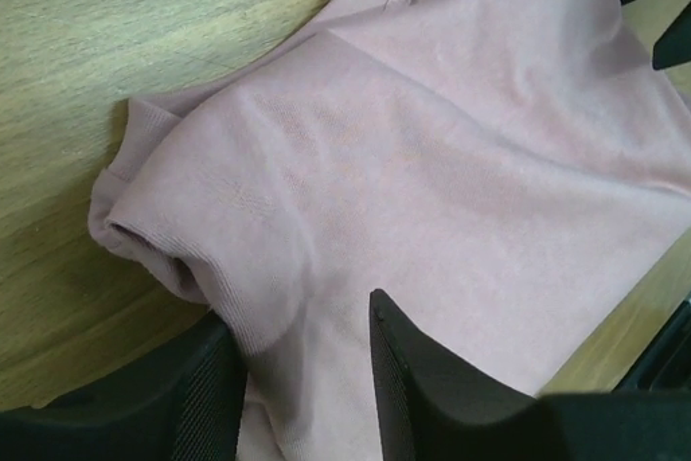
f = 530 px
fingertips to the pink fabric at <477, 151> along approach axis: 7 centimeters
the pink fabric at <477, 151> lateral offset: right: 6 centimeters
